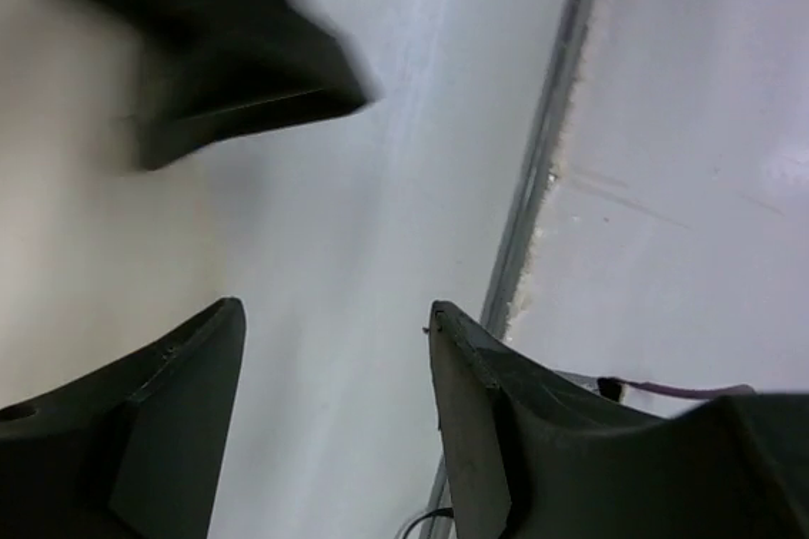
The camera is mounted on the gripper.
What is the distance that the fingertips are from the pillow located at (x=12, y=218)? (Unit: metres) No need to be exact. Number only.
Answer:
0.19
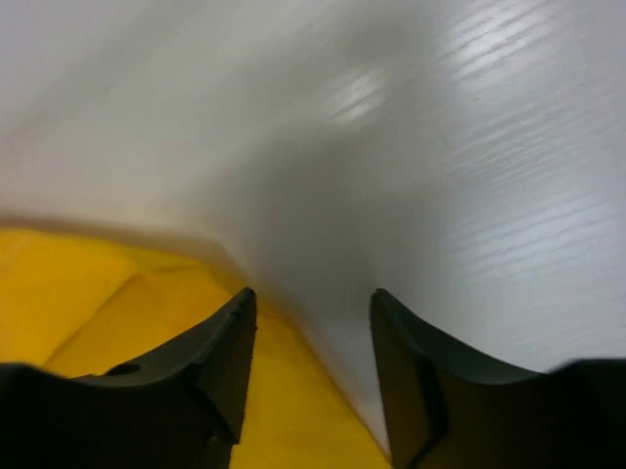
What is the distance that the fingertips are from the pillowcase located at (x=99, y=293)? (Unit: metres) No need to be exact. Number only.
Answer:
0.10
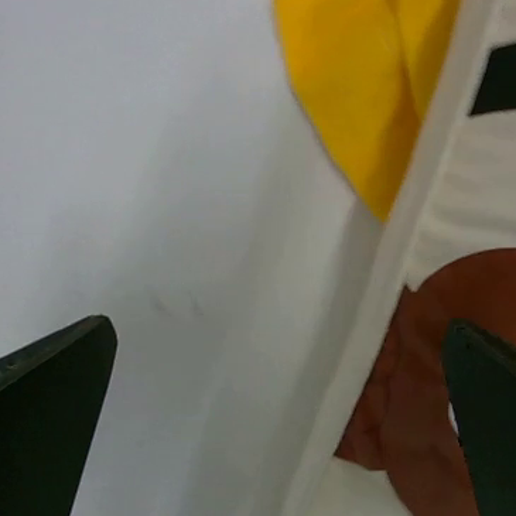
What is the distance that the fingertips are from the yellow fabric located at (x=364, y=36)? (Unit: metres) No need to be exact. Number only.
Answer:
0.12
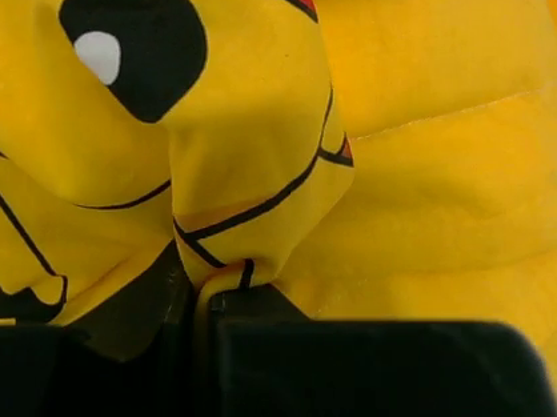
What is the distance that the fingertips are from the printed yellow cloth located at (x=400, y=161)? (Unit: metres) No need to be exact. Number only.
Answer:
0.06
